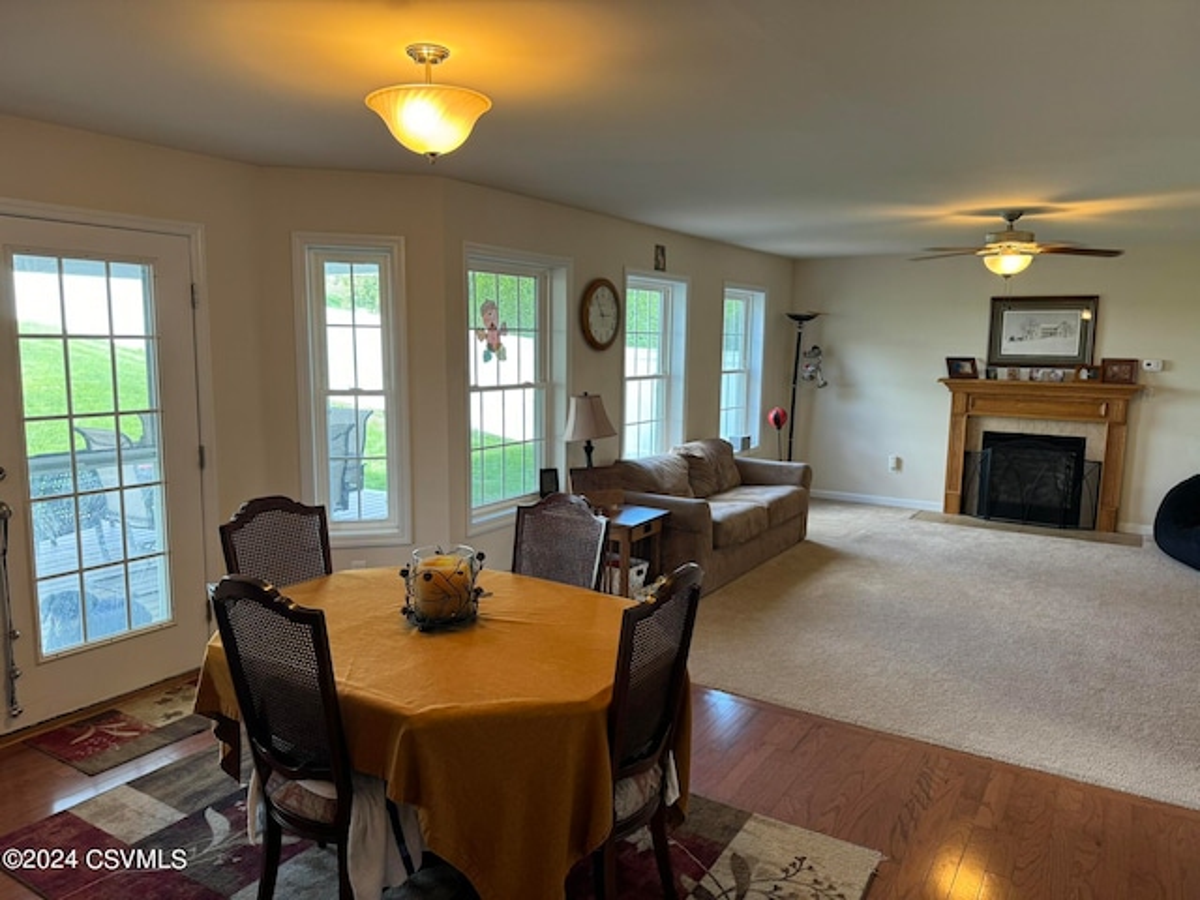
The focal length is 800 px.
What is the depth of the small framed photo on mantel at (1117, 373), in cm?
689.8
